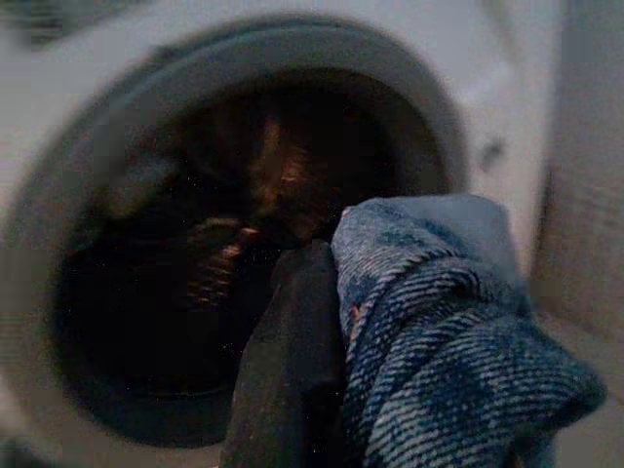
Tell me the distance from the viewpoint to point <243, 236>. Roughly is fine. 765 millimeters
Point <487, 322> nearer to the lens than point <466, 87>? Yes
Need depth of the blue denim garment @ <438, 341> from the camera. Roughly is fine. 56 millimeters
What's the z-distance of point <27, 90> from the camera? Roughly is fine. 158 millimeters
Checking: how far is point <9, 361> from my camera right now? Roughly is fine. 201 millimeters
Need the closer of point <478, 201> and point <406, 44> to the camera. Point <478, 201>
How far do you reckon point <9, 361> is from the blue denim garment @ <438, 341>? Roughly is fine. 232 millimeters
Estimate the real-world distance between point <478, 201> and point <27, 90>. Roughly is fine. 175 millimeters
